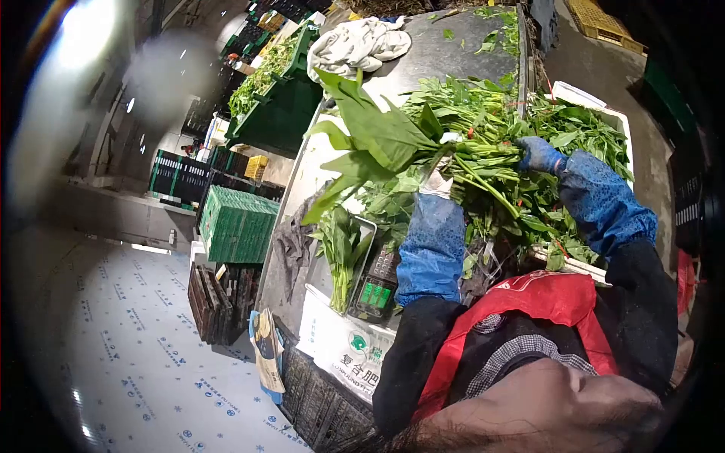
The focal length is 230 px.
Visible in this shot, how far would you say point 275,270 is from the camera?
1.302 m

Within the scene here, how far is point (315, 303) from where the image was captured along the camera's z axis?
1026 mm

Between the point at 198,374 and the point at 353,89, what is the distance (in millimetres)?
1952

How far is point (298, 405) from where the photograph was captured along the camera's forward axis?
0.961 m

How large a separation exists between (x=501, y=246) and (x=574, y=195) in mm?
389

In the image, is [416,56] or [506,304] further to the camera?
[416,56]

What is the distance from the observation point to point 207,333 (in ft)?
4.621

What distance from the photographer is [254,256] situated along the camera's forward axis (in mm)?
1593

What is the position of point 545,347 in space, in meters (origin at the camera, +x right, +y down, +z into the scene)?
(0.179, 0.118, 0.149)

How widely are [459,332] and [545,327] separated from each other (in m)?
0.112

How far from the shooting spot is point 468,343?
24.1cm

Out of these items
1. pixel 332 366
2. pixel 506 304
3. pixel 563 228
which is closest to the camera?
pixel 506 304

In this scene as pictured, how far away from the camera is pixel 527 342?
16.5cm

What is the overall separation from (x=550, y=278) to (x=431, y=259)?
22.4cm

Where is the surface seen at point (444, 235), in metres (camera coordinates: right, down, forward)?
(0.152, 0.016, 0.409)

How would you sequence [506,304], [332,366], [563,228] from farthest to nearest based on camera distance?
[332,366] → [563,228] → [506,304]

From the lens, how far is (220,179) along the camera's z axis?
1.785 meters

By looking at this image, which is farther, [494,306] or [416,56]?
[416,56]

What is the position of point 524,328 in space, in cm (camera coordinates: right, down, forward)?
(17.4, 10.9, 18.6)

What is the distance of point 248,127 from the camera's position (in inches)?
62.39

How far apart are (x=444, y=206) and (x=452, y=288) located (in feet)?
0.508

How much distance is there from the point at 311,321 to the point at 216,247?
2.787 ft
